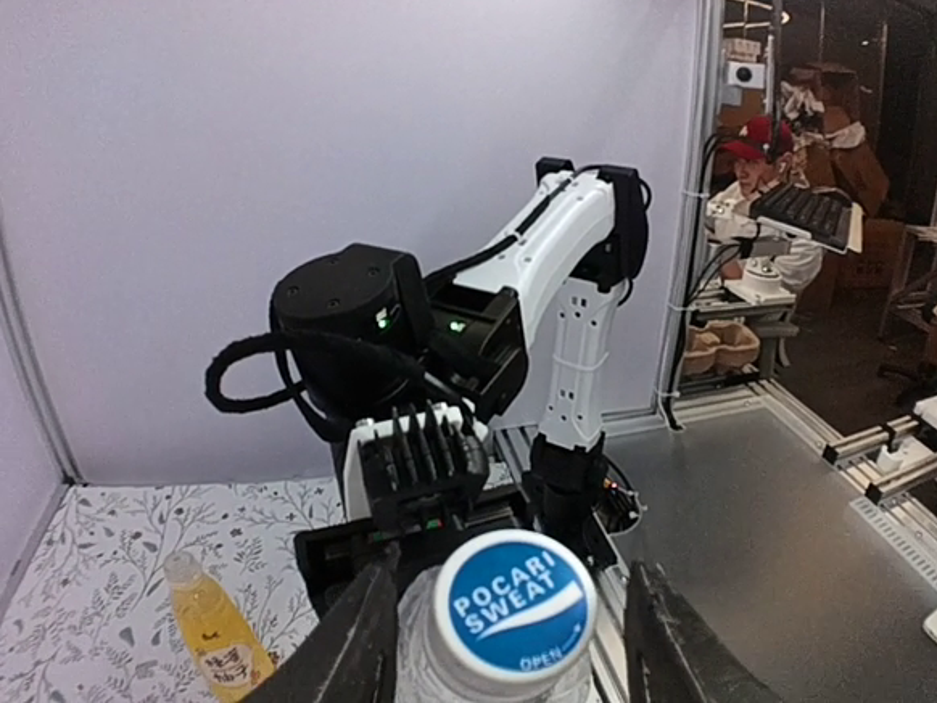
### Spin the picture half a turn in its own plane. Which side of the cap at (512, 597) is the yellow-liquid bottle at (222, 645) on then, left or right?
right

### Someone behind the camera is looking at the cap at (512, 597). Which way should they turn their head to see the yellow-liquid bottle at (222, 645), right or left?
left

